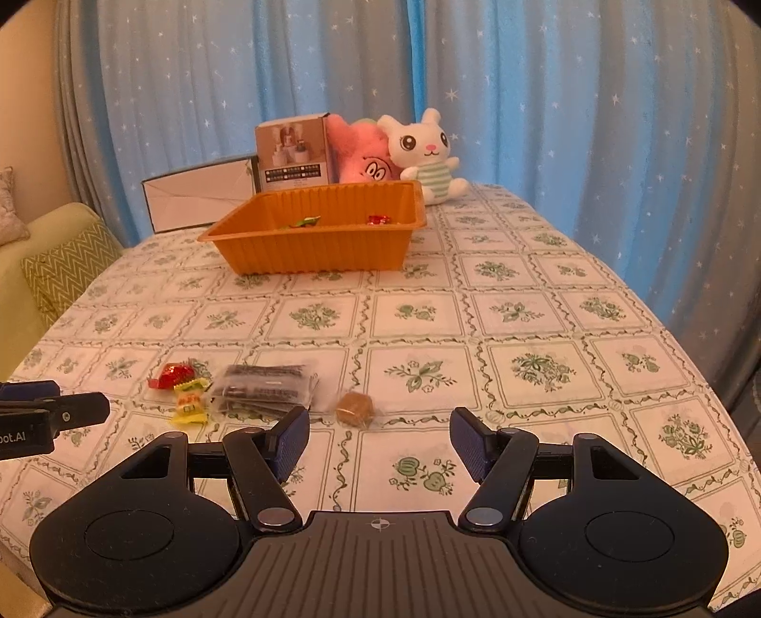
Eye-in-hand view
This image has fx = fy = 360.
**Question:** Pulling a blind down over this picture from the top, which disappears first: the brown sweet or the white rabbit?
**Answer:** The white rabbit.

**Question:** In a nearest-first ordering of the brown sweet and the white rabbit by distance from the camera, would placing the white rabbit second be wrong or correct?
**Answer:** Correct.

